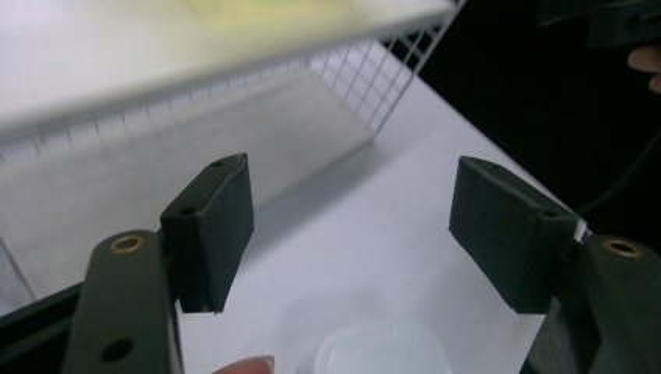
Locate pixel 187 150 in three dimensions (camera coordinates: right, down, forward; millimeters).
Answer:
(-152, -39, 360)

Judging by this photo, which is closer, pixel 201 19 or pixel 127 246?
pixel 127 246

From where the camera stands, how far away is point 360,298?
345 mm

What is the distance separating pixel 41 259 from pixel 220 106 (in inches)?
9.08

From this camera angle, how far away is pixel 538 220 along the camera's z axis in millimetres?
74

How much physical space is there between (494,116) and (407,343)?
0.642 meters

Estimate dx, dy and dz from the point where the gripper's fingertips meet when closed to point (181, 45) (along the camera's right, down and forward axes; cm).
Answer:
(-8.0, -6.7, 6.2)

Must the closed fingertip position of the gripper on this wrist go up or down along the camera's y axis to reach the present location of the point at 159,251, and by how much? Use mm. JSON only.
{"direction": "down", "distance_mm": 18}

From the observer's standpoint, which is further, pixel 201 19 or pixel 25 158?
pixel 25 158

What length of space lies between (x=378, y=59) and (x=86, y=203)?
490mm

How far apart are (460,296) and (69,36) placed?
0.402 metres

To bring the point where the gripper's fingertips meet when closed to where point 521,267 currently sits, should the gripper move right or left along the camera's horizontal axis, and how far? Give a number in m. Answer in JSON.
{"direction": "right", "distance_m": 0.040}

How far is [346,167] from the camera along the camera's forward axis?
43.7 centimetres

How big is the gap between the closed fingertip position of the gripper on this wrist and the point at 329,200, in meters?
0.294

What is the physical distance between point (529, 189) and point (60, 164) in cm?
37.2

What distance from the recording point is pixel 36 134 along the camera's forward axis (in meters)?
0.132

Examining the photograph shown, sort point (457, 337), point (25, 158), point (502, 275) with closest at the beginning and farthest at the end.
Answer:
point (502, 275), point (25, 158), point (457, 337)

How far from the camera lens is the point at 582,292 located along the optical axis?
0.222 feet

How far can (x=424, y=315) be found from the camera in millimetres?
357

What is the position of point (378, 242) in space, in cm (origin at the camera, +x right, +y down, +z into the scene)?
(5.4, 6.3, 39.0)

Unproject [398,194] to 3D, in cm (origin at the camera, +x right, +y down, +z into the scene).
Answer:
(8.8, 0.9, 44.1)

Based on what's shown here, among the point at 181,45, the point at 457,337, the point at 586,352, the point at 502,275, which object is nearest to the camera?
the point at 586,352

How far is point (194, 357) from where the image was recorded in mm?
270

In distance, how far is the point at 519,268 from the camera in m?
0.080

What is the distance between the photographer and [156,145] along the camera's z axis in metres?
0.350

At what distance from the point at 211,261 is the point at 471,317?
37.1cm
